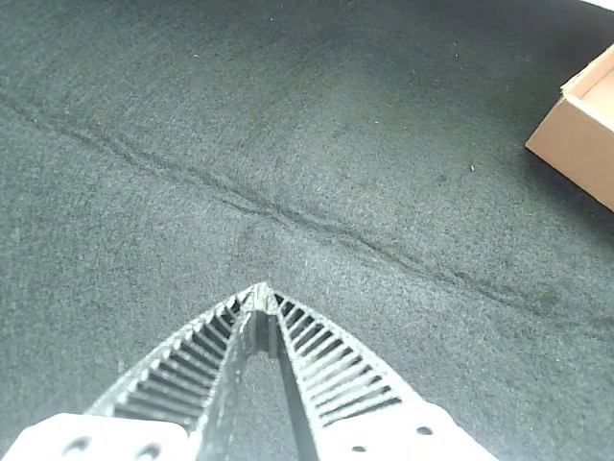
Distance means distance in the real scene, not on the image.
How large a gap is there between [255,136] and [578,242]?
197 mm

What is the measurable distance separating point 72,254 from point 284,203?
113mm

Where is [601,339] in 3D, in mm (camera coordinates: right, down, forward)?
(137, 52, 201)

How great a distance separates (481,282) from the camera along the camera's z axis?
21.7 cm

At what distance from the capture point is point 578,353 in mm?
197

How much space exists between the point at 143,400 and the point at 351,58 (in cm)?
31.0

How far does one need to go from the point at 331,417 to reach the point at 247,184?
0.605 feet

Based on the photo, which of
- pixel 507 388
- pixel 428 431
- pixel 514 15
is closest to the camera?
pixel 428 431

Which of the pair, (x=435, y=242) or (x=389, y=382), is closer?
(x=389, y=382)

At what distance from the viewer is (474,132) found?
289 mm

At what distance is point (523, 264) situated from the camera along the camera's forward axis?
225mm

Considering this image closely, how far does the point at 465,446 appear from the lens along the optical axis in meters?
0.075

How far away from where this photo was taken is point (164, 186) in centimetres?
25.0

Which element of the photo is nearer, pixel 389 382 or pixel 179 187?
pixel 389 382

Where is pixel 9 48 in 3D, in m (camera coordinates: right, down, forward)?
(-0.230, -0.137, 0.333)

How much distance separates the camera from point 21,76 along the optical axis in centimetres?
31.1

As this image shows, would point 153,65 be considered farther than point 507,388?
Yes

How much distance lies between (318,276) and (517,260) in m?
0.105

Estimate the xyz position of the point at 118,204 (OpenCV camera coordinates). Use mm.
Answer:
(-105, -13, 242)

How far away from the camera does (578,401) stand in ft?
0.604

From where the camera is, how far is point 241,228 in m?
0.233

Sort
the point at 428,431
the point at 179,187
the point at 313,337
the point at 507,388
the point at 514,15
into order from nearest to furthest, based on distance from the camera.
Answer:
the point at 428,431 → the point at 313,337 → the point at 507,388 → the point at 179,187 → the point at 514,15

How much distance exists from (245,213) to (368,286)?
3.10 inches
